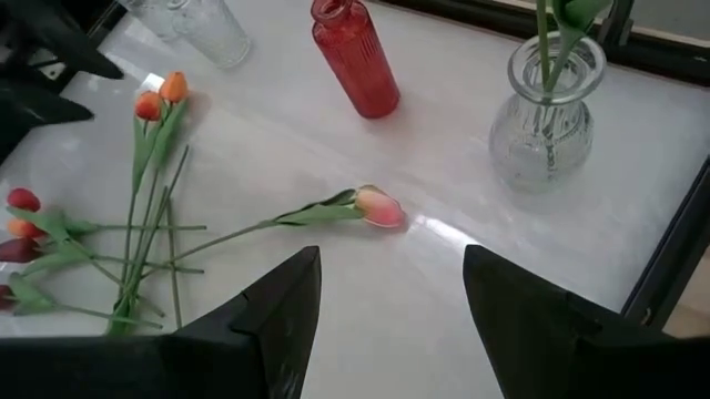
Relative to my fingers, the stem seen at x=169, y=208 is on my left.
To be level with the stem seen at x=169, y=208, the gripper must still advance 12 inches.
